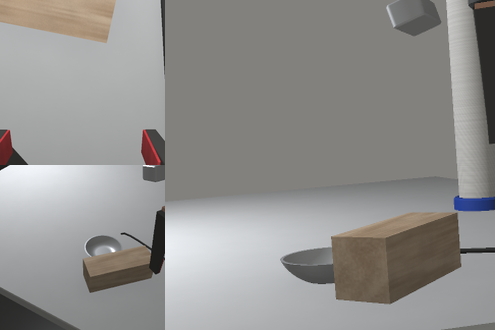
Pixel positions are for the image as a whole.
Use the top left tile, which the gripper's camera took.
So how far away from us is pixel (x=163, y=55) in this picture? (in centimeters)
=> 22.9 centimeters
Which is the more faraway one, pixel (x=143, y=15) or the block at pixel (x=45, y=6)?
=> Pixel (x=143, y=15)
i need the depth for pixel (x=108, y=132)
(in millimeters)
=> 266 millimeters
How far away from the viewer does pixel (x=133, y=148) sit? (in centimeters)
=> 27.2 centimeters
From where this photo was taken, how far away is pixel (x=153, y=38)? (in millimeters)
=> 226 millimeters
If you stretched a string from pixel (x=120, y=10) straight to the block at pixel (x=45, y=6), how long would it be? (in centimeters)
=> 8.9 centimeters
